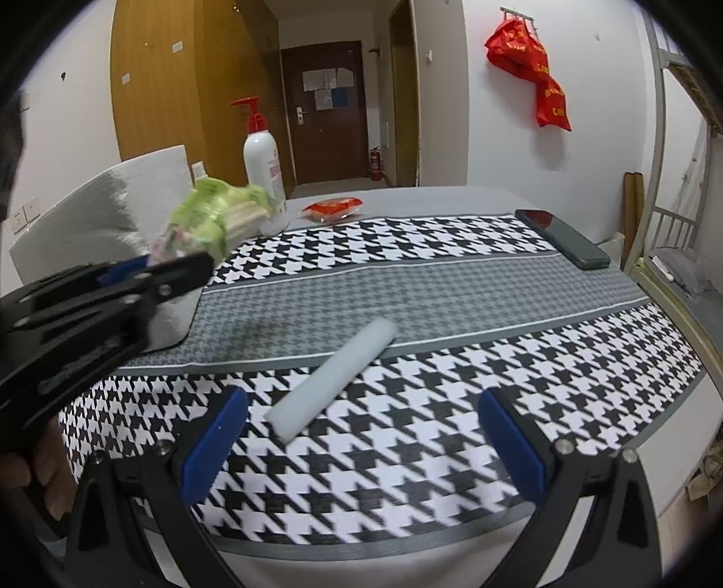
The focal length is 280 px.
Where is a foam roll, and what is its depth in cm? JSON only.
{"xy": [335, 376], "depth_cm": 16.4}
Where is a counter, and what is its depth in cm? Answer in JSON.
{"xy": [452, 280], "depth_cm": 25.0}
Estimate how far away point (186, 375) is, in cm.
18.0
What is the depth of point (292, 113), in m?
2.859
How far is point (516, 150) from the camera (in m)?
1.062
